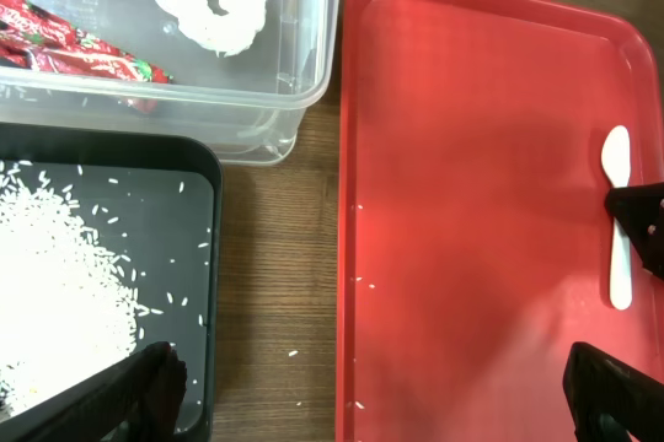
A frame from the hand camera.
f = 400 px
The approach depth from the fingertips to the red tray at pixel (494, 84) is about 28.6 centimetres.
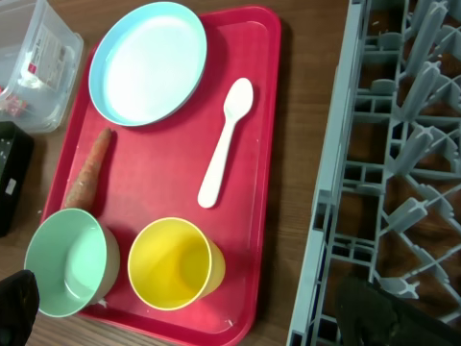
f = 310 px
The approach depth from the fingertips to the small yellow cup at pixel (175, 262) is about 19.0 centimetres.
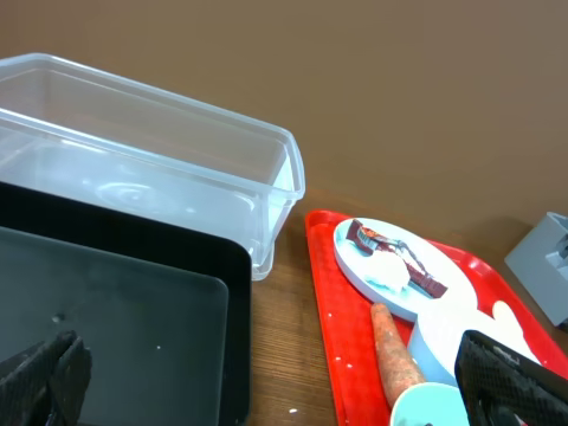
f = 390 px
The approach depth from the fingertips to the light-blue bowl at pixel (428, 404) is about 11.4 centimetres.
